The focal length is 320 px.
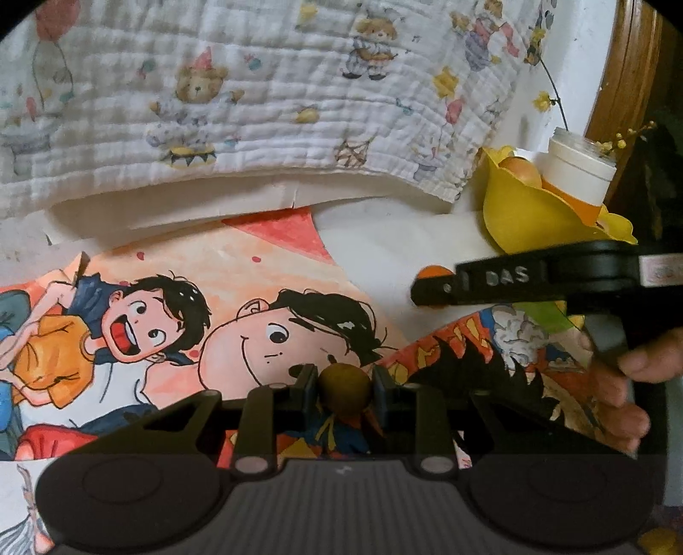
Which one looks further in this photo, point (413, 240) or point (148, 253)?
point (413, 240)

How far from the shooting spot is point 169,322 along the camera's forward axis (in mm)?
188

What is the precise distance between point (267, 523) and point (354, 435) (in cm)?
12.5

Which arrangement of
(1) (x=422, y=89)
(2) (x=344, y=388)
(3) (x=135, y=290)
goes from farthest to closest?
(1) (x=422, y=89)
(3) (x=135, y=290)
(2) (x=344, y=388)

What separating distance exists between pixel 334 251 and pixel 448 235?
144 mm

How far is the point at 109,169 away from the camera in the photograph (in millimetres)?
128

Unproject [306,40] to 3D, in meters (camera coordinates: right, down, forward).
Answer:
(-0.025, -0.167, 0.156)

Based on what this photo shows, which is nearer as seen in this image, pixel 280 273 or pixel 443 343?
pixel 443 343

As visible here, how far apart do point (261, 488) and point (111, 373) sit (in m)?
0.16

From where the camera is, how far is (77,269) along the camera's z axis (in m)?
0.18

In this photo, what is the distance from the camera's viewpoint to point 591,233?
0.728 feet

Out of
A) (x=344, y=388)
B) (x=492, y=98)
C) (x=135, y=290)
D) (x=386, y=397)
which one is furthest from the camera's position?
(x=492, y=98)

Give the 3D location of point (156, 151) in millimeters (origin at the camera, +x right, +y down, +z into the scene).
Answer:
(-111, -84, 147)

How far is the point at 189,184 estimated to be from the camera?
19.1 centimetres

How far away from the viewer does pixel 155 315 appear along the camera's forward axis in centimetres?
18.8

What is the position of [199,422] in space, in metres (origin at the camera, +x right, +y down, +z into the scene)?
(-0.041, 0.036, 0.079)

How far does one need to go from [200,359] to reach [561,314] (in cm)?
33.5

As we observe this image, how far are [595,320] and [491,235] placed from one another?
10.57 inches

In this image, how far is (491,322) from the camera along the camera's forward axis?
24.5 cm

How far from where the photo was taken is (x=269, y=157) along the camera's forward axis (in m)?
0.20

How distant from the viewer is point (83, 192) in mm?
121

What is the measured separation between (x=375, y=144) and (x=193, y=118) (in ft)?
0.48

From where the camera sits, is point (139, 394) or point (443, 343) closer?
point (139, 394)
